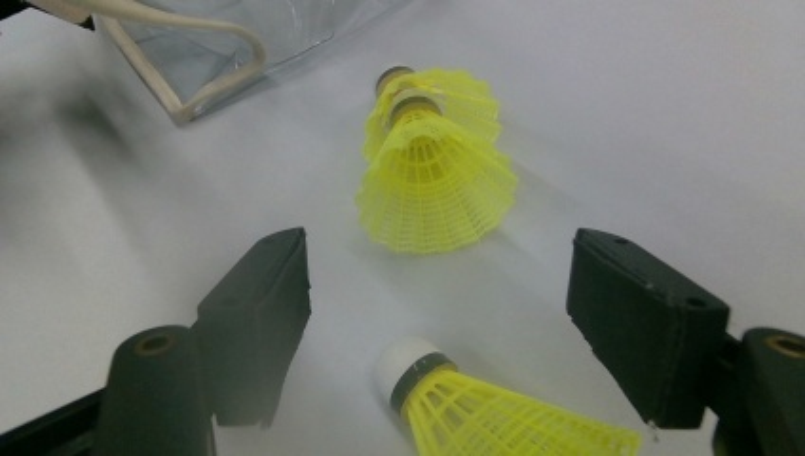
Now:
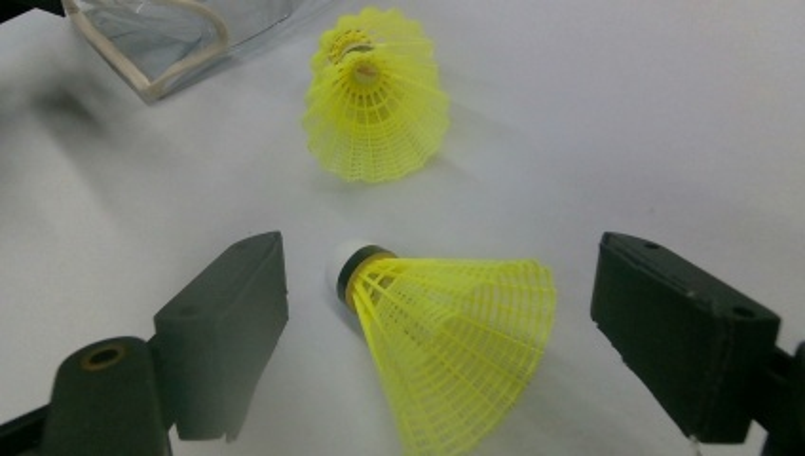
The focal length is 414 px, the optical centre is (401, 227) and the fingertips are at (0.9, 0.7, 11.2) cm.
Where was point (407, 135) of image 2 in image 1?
[462, 202]
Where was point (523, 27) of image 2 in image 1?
[588, 72]
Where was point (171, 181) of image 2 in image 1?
[204, 224]
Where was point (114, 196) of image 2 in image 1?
[143, 235]
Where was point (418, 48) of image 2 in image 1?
[483, 106]
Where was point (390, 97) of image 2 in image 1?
[444, 154]
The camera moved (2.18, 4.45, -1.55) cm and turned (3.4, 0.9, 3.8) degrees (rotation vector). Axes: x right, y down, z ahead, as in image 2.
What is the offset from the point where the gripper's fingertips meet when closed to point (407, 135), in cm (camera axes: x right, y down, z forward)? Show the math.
Match in image 1: (462, 202)
Lens distortion: small
With the camera's turn undone = (462, 202) rotated by (-3.4, -0.9, -3.8) degrees = (454, 223)
Disparity in y = 223 - 135 = 88 px
Pixels from centre = 223 - 227 = -4 px
Depth = (focal length · move down - pixels from centre · move ahead) / disparity = (414 · 4.45 - (-4) · (-1.55)) / 88 = (1842.3 - 6.2) / 88 = 1836.1 / 88 = 20.9 cm
Right of the camera = (x - centre x) · depth / focal length = (407 - 401) · 20.9 / 414 = 0.3 cm
Down from the camera = (y - centre y) · depth / focal length = (135 - 227) · 20.9 / 414 = -4.6 cm
Offset = (right, down, depth) - fingertips = (0.3, -4.6, 20.9) - (0.9, 0.7, 11.2) = (-0.6, -5.3, 9.7) cm
Between the fingers? no
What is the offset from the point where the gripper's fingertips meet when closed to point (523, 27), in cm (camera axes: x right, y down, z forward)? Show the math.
Match in image 1: (588, 72)
Lens distortion: small
With the camera's turn undone = (588, 72) rotated by (-3.4, -0.9, -3.8) degrees = (567, 89)
Disparity in y = 89 - 27 = 62 px
Pixels from centre = 89 - 227 = -138 px
Depth = (focal length · move down - pixels from centre · move ahead) / disparity = (414 · 4.45 - (-138) · (-1.55)) / 62 = (1842.3 - 213.9) / 62 = 1628.4 / 62 = 26.3 cm
Right of the camera = (x - centre x) · depth / focal length = (523 - 401) · 26.3 / 414 = 7.8 cm
Down from the camera = (y - centre y) · depth / focal length = (27 - 227) · 26.3 / 414 = -12.7 cm
Offset = (right, down, depth) - fingertips = (7.8, -12.7, 26.3) - (0.9, 0.7, 11.2) = (6.9, -13.4, 15.1) cm
Between the fingers? no
